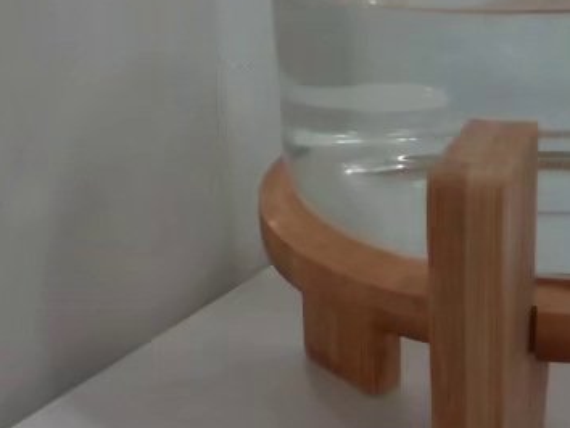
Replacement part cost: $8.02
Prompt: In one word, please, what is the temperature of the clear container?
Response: Unknown

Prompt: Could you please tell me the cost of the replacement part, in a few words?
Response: It costs $8.02.

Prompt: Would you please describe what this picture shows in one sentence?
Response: A clear, rounded container rests in a brown wooden stand on a white surface beside a pale grey wall.

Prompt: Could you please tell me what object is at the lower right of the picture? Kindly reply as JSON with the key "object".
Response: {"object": "wooden stand"}

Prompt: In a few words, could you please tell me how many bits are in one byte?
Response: Eight bits.

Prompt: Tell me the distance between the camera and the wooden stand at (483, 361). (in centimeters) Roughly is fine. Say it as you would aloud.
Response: Nineteen centimetres

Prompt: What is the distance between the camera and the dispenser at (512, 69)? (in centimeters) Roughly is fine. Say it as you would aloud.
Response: Twenty-one centimetres

